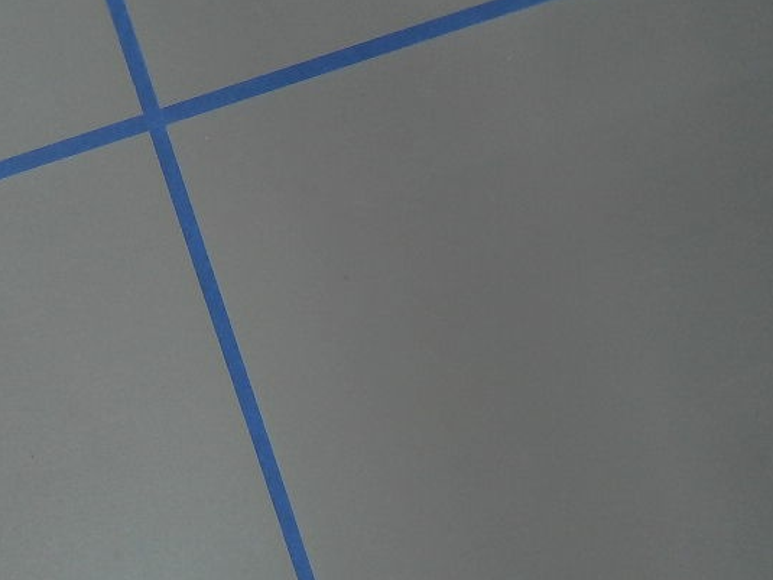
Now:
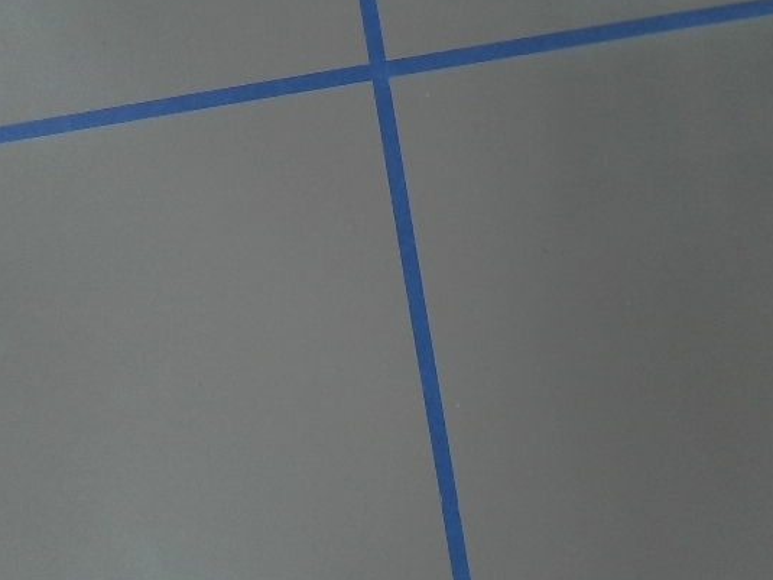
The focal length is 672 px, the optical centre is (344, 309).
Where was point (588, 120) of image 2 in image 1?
[371, 141]
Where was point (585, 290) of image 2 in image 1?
[392, 310]
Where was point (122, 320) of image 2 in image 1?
out of view
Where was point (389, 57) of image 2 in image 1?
[162, 104]
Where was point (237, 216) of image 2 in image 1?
[38, 287]
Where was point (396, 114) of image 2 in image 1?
[179, 162]
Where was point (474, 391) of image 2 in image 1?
[298, 424]
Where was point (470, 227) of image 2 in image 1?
[270, 265]
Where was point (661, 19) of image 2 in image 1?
[430, 26]
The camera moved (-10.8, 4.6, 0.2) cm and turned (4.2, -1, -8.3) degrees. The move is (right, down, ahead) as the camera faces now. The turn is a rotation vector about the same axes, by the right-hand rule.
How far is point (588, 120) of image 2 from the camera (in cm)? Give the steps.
Match in image 1: (371, 141)
Lens distortion: small
Without the rotation = (371, 141) rotated by (-4.2, 1, 8.3) degrees = (402, 199)
Parallax in x = 402 - 588 = -186 px
Pixels from centre = 402 - 344 = 58 px
Depth = (focal length · move right - pixels from centre · move ahead) / parallax = (672 · (-10.8) - 58 · 0.2) / (-186) = (-7257.6 - 11.6) / (-186) = -7269.2 / (-186) = 39.1 cm
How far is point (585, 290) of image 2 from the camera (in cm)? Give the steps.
Match in image 1: (392, 310)
Lens distortion: small
Without the rotation = (392, 310) rotated by (-4.2, 1, 8.3) degrees = (400, 367)
Parallax in x = 400 - 585 = -185 px
Pixels from centre = 400 - 344 = 56 px
Depth = (focal length · move right - pixels from centre · move ahead) / parallax = (672 · (-10.8) - 56 · 0.2) / (-185) = (-7257.6 - 11.2) / (-185) = -7268.8 / (-185) = 39.3 cm
